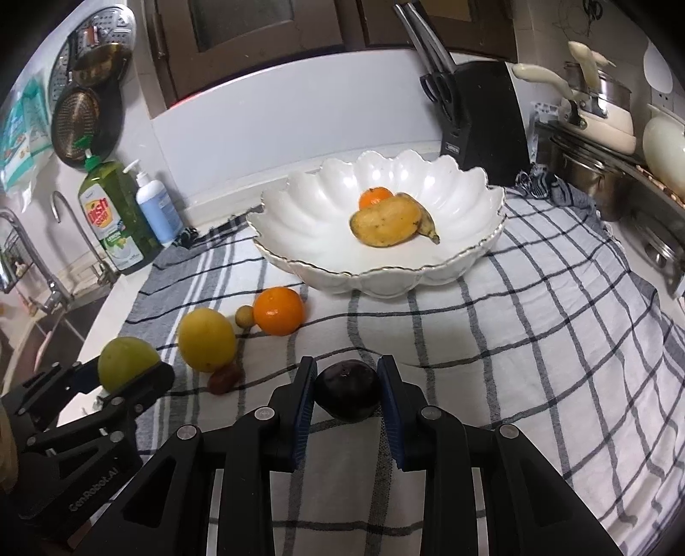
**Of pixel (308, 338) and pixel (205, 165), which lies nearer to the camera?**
Pixel (308, 338)

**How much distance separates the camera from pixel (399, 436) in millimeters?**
Approx. 71 mm

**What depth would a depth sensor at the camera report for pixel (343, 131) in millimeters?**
Approx. 400 mm

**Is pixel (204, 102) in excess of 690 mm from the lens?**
Nope

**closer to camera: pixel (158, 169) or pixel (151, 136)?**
Pixel (151, 136)

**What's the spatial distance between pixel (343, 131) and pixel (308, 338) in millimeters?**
Approx. 368 mm

